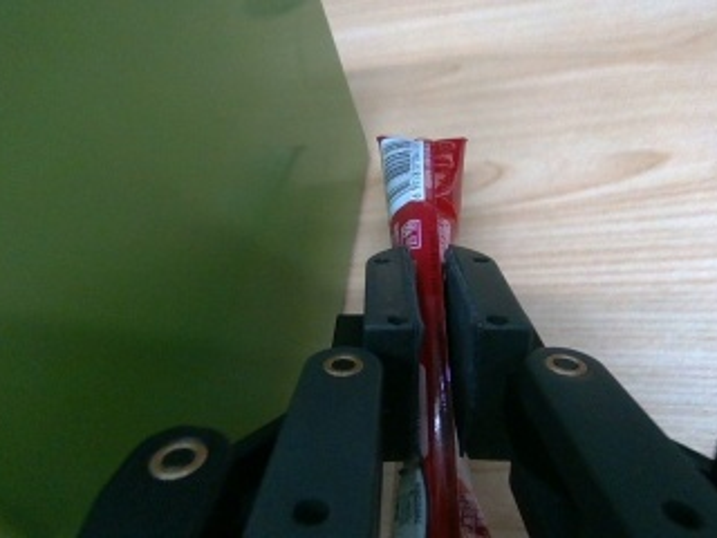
**Question:** Find the depth of the red sachet at (424,184). No need to be exact.
**Answer:** Approximately 12 cm.

**Question:** Depth estimate for the green box at (128,225), please. No need to be exact.
**Answer:** Roughly 7 cm from the viewpoint.

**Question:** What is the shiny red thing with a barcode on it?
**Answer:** It is a slim red packet, like a sachet or wrapper.

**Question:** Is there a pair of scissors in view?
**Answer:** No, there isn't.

**Question:** Checking: how far is the spot at (485,77) from my camera right now? No need to be exact.
**Answer:** I'd say 20 cm.

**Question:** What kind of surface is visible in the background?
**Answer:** It is a light surface with a wood-grain pattern.

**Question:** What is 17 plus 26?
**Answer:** 43

